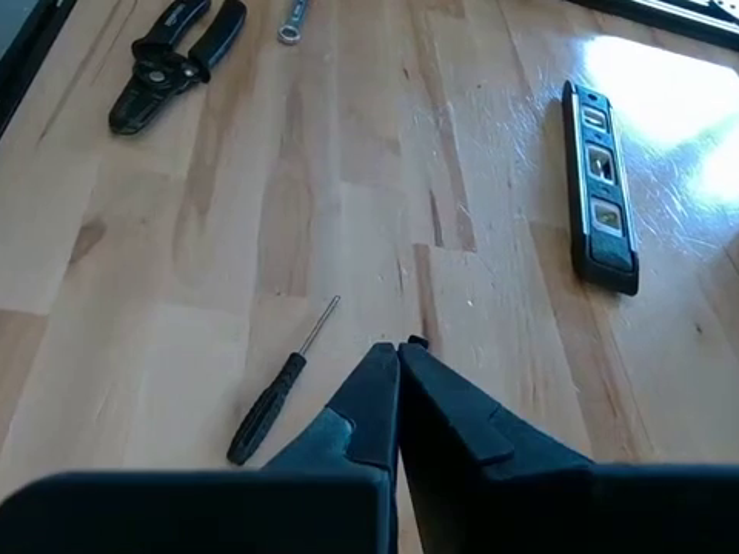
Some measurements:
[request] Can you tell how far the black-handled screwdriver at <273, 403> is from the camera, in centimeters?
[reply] 21.5 centimetres.
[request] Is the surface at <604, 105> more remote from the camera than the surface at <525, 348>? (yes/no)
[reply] Yes.
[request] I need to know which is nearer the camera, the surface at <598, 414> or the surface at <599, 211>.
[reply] The surface at <598, 414>.
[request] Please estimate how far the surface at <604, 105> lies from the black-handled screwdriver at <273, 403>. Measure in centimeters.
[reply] 38.6 centimetres.
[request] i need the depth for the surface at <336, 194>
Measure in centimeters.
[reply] 30.4 centimetres.
